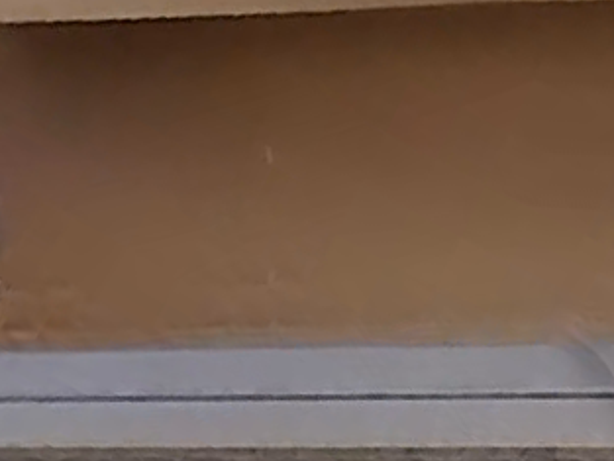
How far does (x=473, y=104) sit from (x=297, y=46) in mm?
118

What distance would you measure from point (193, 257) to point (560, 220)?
224 millimetres

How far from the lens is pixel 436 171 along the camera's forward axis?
63.8cm

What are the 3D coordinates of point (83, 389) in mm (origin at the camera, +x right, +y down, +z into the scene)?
(-76, 55, 394)

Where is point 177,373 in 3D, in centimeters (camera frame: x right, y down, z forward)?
(-4.3, 4.9, 38.6)

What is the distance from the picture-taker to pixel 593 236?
616mm

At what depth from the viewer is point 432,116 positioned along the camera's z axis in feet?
2.108

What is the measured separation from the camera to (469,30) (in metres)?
0.643

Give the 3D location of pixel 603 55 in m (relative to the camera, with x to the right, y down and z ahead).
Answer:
(0.172, -0.101, 0.623)

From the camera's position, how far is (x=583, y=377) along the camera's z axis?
334 millimetres

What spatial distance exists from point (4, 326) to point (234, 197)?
0.537 ft

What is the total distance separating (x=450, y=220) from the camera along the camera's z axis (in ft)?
2.078

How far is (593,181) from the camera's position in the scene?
620 millimetres

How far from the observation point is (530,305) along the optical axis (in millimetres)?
617

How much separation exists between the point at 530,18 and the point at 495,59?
0.104ft

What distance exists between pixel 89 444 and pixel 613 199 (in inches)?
13.96

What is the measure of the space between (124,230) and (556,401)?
1.385 ft

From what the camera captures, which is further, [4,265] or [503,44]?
[4,265]

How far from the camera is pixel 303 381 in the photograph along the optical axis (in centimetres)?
37.1

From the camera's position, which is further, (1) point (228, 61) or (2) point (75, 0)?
(1) point (228, 61)
